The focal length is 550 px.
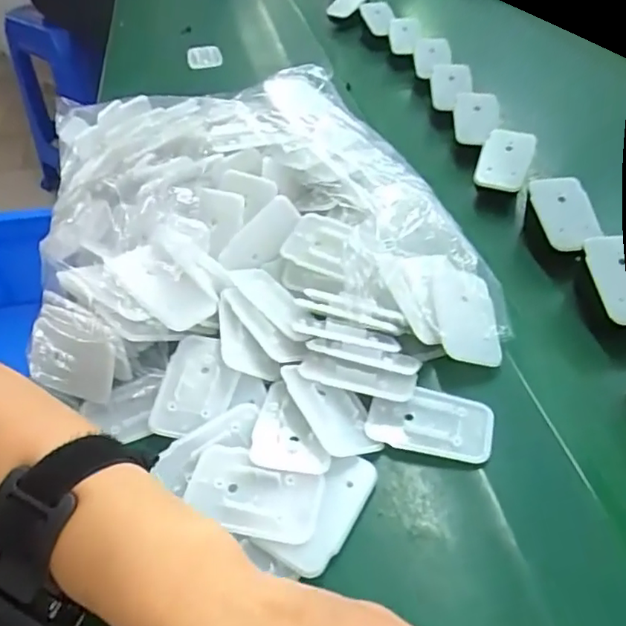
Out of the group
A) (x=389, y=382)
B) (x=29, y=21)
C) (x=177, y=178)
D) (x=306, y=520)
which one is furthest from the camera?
(x=29, y=21)

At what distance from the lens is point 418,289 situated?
33.4 centimetres

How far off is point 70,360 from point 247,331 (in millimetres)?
113

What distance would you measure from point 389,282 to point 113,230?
7.32 inches

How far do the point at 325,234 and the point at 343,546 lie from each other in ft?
0.678

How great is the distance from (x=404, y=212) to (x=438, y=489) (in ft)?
0.577

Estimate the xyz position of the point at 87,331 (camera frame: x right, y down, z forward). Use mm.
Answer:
(-138, 11, 339)

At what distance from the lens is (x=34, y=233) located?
26.46 inches

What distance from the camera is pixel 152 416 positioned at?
0.326 metres

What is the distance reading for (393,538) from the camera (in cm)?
28.0

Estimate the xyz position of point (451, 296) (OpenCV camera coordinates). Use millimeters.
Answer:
(87, -11, 349)

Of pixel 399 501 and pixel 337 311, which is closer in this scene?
pixel 399 501

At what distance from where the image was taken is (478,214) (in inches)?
19.12

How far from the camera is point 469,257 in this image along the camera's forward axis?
358mm

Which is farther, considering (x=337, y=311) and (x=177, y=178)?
(x=177, y=178)

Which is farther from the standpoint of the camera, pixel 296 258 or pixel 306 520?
pixel 296 258

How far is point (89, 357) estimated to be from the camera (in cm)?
34.0

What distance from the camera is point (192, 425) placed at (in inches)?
12.69

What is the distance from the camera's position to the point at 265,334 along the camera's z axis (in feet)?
1.146

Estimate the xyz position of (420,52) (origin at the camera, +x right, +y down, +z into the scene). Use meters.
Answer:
(0.121, -0.292, 0.621)

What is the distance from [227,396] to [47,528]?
0.426ft

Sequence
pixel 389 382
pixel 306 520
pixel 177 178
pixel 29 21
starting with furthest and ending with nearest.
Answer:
pixel 29 21 > pixel 177 178 > pixel 389 382 > pixel 306 520

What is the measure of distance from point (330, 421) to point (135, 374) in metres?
0.127
